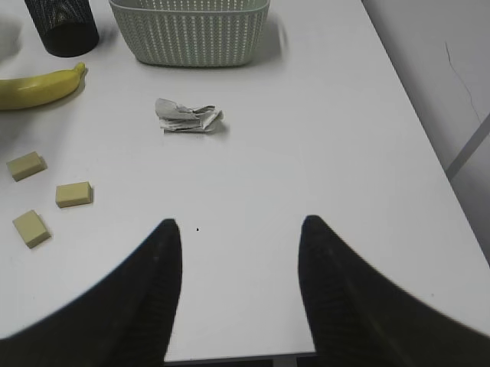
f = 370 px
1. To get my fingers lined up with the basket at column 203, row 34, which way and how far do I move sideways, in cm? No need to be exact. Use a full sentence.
Laterally, the basket at column 203, row 34 lies away from the gripper tips by 4 cm left.
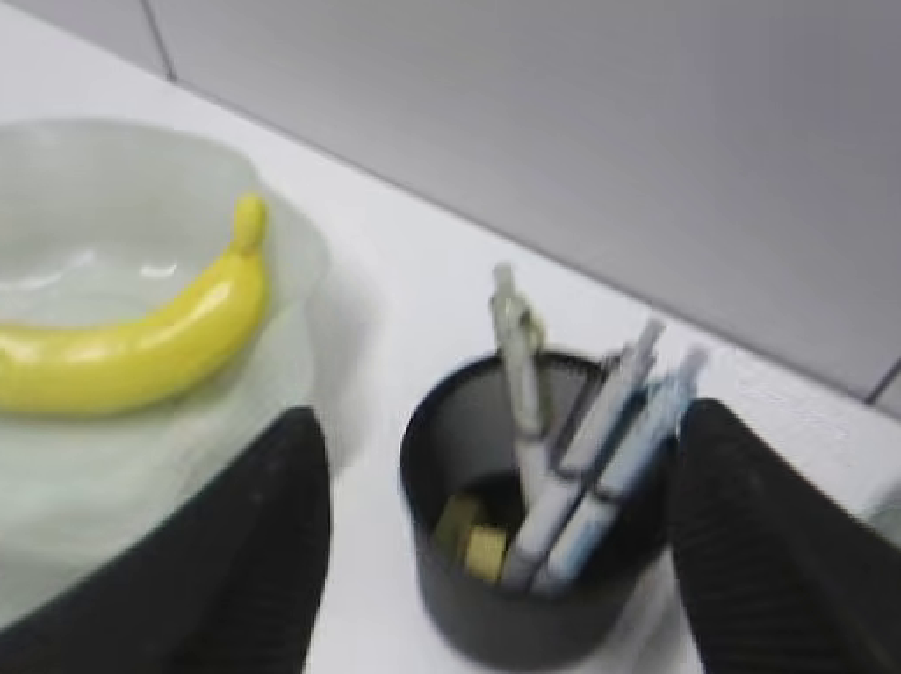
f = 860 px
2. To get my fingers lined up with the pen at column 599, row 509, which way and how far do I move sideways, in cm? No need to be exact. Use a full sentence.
Laterally, the pen at column 599, row 509 lies away from the gripper tips by 3 cm right.
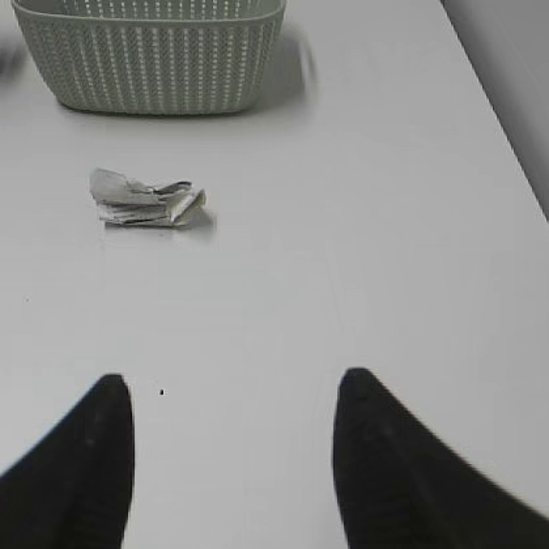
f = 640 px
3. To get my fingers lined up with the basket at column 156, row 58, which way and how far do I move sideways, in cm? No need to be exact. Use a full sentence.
Laterally, the basket at column 156, row 58 lies away from the gripper tips by 5 cm left.
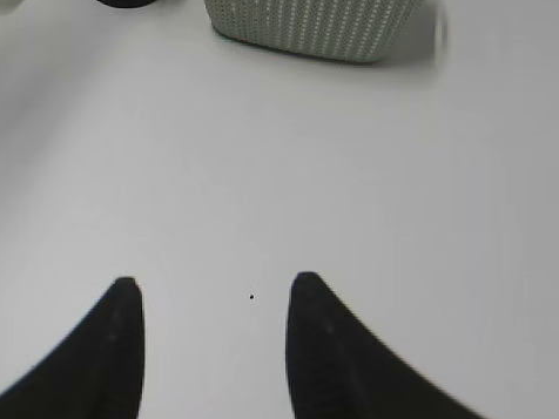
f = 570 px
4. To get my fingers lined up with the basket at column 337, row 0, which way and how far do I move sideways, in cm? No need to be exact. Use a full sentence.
Laterally, the basket at column 337, row 0 lies away from the gripper tips by 10 cm right.
